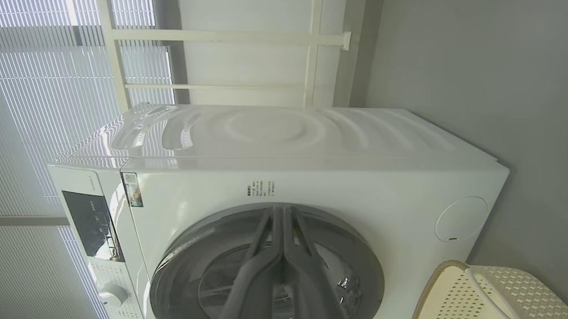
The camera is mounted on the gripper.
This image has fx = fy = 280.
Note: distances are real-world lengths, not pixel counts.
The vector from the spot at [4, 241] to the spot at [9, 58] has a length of 111.1 centimeters.
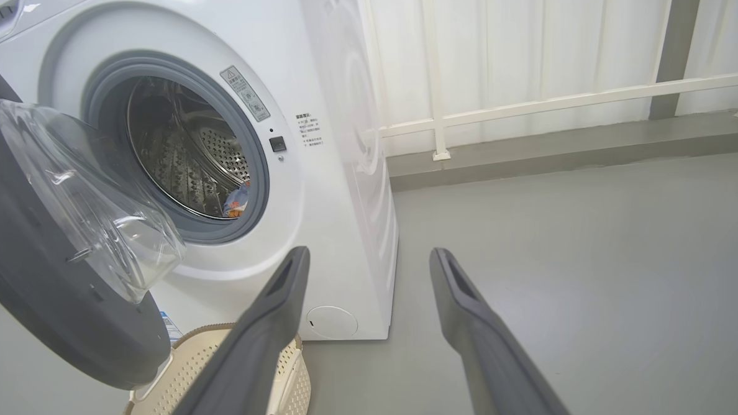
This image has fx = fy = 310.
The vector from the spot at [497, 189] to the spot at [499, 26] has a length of 60.9 centimeters.
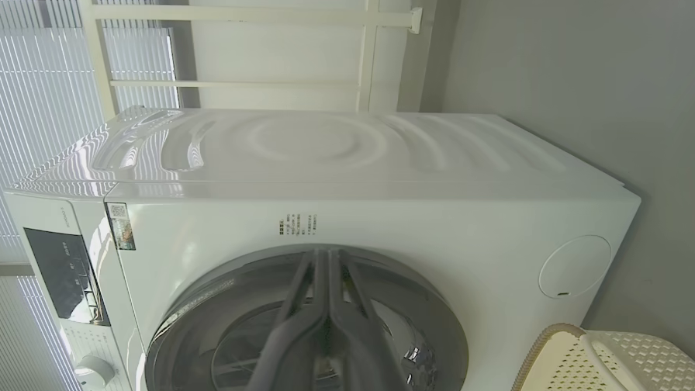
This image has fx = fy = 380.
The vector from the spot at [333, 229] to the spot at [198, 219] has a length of 16.9 centimeters.
